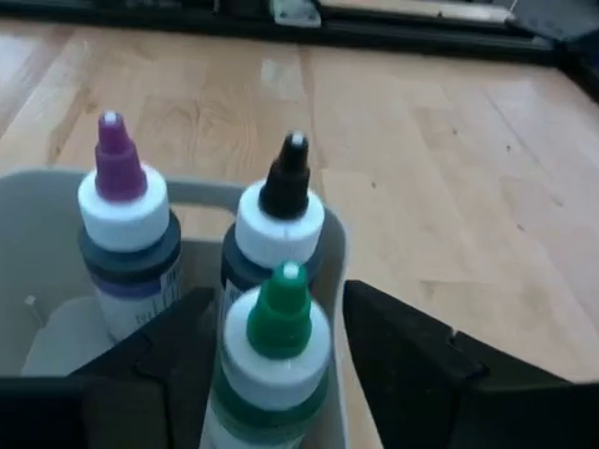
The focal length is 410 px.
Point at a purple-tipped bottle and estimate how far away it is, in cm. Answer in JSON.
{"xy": [126, 212], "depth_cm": 11.8}
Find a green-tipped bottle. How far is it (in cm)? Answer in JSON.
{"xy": [275, 343], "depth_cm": 9.0}
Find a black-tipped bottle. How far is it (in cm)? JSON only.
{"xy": [277, 225], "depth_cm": 11.9}
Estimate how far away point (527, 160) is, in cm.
32.8
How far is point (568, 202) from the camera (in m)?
0.30
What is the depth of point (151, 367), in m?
0.06
